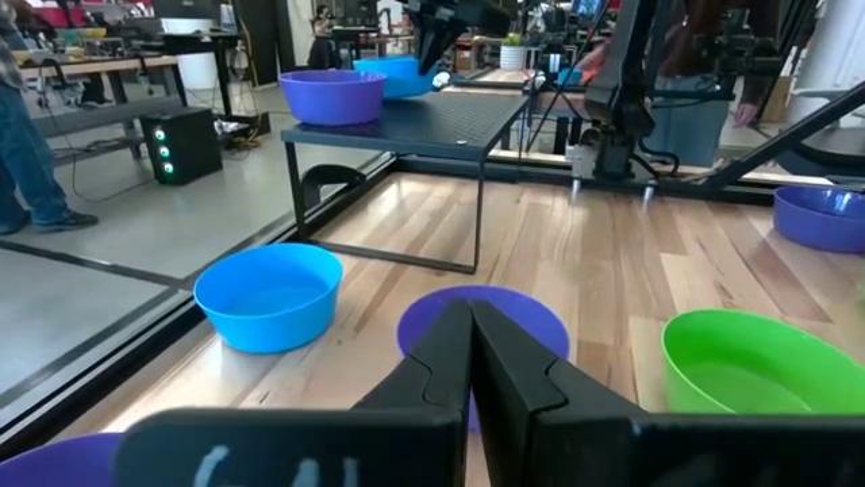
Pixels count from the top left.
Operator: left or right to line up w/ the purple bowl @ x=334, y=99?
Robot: Left
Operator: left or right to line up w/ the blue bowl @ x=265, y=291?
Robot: Left
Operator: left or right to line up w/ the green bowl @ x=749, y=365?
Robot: Right
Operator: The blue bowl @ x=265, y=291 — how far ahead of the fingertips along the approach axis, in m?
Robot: 0.270 m
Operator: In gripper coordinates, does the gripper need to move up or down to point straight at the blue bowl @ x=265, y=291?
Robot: Down
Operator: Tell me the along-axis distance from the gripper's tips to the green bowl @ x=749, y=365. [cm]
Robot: 17.3 cm
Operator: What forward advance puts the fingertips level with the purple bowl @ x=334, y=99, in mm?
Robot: 368 mm
